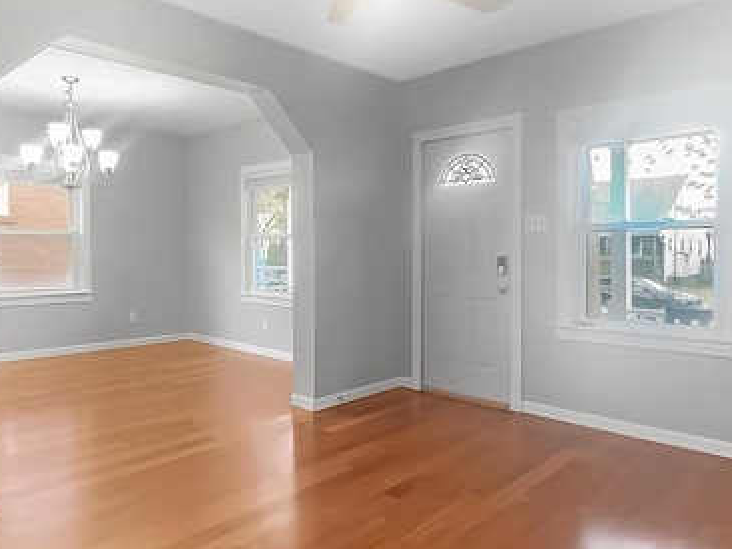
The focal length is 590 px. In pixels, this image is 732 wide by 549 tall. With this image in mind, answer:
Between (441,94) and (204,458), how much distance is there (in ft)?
10.6

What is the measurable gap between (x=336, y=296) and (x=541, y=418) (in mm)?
1752

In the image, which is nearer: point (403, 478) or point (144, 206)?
point (403, 478)

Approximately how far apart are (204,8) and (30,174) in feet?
12.0

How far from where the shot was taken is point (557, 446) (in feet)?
11.2

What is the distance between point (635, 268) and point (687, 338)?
547 mm

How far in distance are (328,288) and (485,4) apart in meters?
2.34

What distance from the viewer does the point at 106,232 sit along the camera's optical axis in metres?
6.99

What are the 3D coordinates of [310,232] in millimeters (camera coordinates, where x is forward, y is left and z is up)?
(4389, 403, 290)

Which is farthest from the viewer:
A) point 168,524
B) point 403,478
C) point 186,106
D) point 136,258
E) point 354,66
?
point 136,258

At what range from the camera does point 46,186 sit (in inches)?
266

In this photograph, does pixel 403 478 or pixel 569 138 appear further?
pixel 569 138

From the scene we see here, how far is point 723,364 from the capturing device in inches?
128

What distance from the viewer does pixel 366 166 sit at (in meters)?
4.71

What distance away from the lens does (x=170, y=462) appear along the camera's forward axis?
3225 mm

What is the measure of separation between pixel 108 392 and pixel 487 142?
363 centimetres

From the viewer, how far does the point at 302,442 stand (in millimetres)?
3565

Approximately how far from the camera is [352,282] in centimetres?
461

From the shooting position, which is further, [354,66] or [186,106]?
[186,106]

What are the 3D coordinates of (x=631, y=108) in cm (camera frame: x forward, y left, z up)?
(365, -163, 100)

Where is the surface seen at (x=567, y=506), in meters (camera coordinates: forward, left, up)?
(2.60, -0.94, -1.08)

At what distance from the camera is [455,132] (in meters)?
4.63

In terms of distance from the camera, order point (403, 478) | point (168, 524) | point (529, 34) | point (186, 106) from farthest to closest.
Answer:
point (186, 106)
point (529, 34)
point (403, 478)
point (168, 524)
